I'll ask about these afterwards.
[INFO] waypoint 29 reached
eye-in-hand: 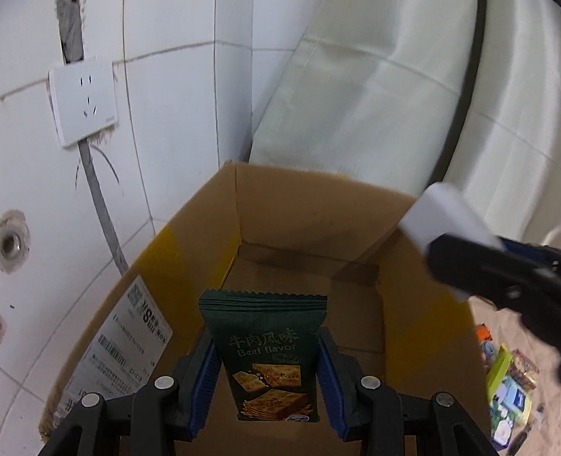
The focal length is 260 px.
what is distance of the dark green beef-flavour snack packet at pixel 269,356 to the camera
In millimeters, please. 97
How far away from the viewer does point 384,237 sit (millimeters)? 321
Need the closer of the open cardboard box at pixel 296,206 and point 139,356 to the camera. point 139,356
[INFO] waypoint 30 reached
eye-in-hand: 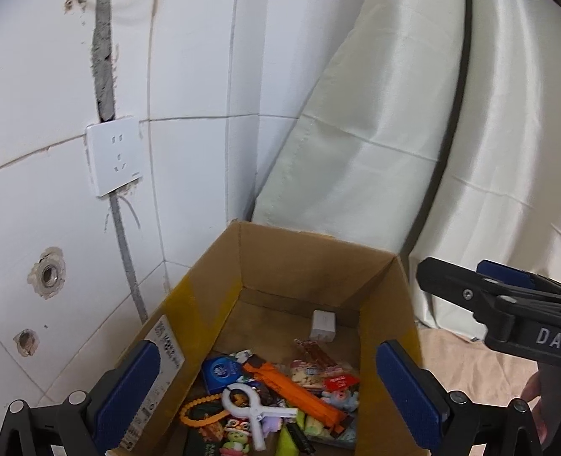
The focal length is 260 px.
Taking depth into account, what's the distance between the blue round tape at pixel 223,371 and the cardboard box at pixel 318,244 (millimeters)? 214
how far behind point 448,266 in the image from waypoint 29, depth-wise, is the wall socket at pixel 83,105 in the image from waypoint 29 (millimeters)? 96
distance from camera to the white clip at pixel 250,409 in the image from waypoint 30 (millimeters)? 232
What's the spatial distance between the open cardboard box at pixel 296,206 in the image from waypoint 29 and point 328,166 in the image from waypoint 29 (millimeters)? 64
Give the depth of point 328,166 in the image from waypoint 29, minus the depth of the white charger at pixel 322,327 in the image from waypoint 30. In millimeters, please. -81
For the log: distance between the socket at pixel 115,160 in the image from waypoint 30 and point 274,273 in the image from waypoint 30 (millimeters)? 281
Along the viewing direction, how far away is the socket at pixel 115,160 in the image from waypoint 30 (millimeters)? 265
